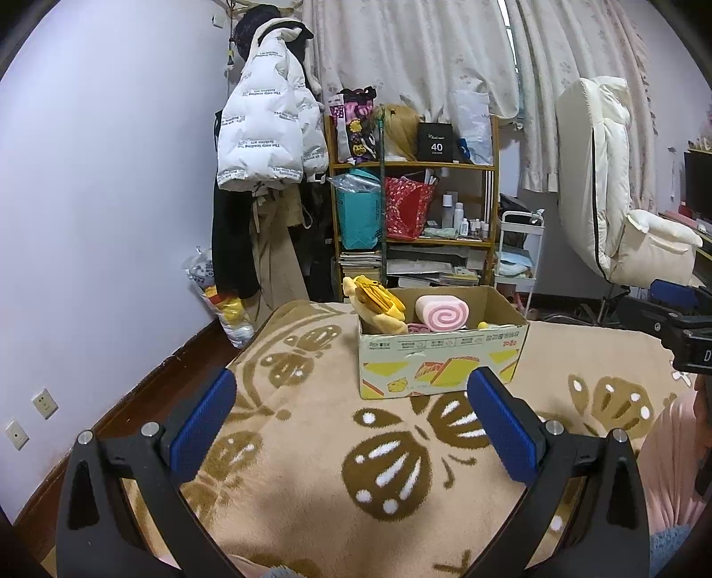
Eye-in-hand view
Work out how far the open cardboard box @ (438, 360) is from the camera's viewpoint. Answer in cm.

33.9 cm

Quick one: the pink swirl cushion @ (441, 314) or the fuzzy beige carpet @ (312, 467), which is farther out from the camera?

the pink swirl cushion

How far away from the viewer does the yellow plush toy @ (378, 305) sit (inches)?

13.0 in

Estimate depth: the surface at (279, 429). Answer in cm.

33.1 cm

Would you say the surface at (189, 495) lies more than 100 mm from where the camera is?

yes

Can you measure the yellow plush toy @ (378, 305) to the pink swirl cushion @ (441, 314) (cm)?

13.4 cm

